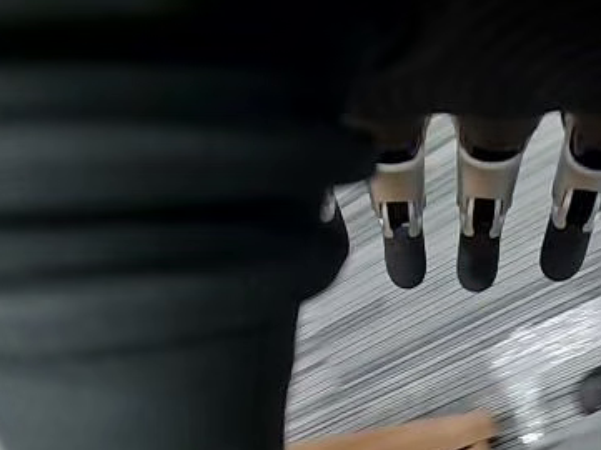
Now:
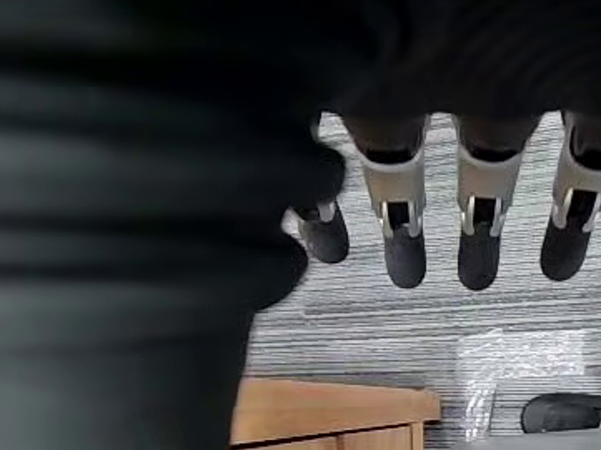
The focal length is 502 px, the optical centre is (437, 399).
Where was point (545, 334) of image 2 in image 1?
[568, 313]
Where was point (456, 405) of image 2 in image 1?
[508, 415]
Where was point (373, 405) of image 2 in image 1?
[432, 437]
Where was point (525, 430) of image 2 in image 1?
[587, 412]
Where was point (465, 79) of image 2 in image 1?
on the gripper
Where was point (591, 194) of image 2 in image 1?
on the gripper
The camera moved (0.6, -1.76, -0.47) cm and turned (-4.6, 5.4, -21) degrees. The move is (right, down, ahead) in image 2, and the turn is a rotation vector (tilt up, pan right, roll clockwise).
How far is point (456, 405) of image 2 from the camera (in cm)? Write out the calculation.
Match in image 1: (508, 415)
Lens distortion: small
Without the rotation = (508, 415) rotated by (4.6, -5.4, 21) degrees = (458, 391)
Shift in y = 391 - 405 = -14 px
Pixels from centre = 391 - 399 = -8 px
Depth = (focal length · move down - pixels from centre · move ahead) / shift = (502 · (-1.76) - (-8) · (-0.47)) / (-14) = (-883.52 - 3.76) / (-14) = -887.28 / (-14) = 63.4 cm
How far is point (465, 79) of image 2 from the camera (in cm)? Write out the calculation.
Match in image 1: it moves with the camera, so can't triangulate
Depth ≈ 6.8 cm
